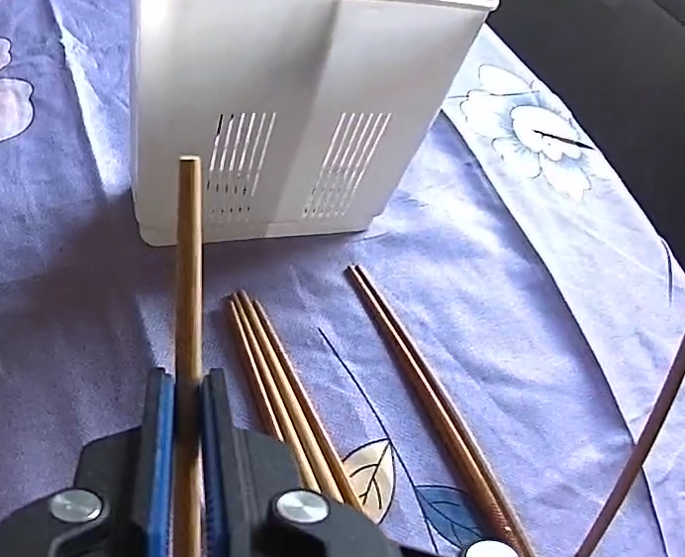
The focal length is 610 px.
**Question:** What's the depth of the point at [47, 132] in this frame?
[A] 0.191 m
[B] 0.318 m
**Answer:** [B]

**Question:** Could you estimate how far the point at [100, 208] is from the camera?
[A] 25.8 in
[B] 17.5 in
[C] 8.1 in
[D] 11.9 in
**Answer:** [D]

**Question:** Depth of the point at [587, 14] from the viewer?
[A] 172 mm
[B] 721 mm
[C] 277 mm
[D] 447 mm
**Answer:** [B]

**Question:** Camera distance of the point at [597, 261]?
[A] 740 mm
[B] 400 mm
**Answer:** [B]

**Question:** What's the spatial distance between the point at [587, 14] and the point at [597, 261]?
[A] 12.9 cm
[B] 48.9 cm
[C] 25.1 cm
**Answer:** [B]

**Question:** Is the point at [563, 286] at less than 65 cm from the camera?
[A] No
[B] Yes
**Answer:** [B]

